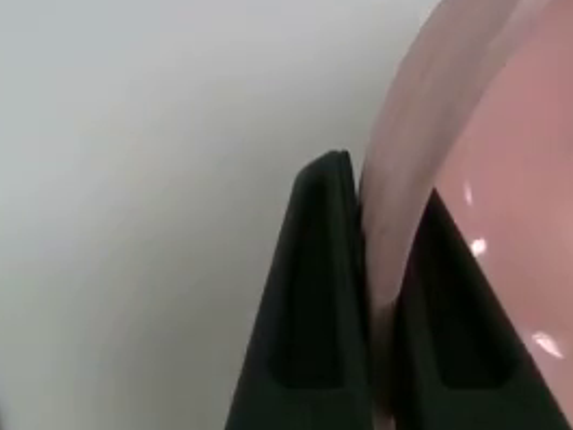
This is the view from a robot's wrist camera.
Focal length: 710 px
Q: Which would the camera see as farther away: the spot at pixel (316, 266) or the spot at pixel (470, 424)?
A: Probably the spot at pixel (316, 266).
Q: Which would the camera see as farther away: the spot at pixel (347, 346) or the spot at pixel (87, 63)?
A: Probably the spot at pixel (87, 63).
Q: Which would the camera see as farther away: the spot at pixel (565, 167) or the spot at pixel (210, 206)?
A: Probably the spot at pixel (210, 206).
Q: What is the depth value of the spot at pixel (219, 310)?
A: The spot at pixel (219, 310) sits about 0.229 metres away.
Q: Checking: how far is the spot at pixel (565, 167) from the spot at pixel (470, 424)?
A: It comes to 0.091 metres.
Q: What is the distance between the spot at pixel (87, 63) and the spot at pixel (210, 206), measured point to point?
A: Close to 0.069 metres.
